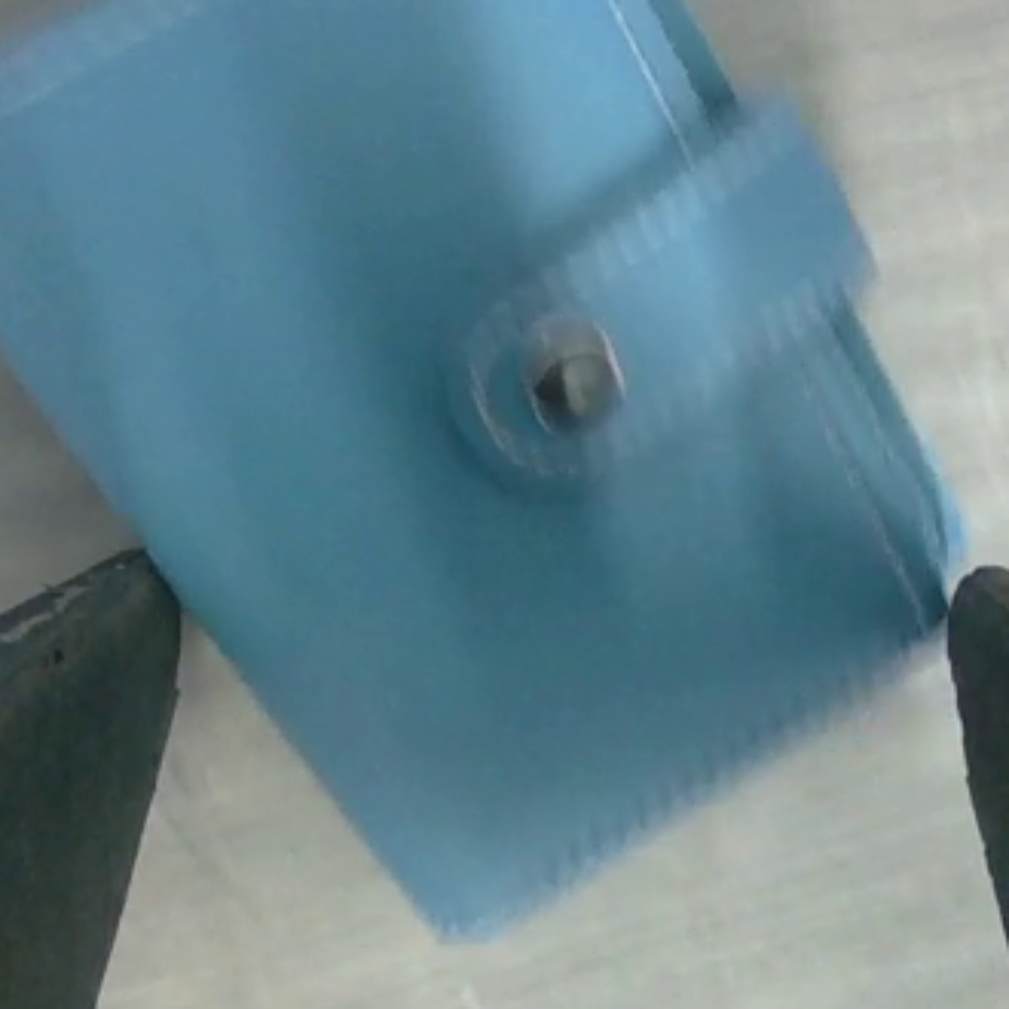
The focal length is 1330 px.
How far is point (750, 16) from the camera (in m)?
0.144
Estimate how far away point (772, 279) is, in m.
0.133
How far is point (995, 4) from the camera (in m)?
0.148
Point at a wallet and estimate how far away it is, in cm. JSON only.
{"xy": [395, 255], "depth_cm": 12.8}
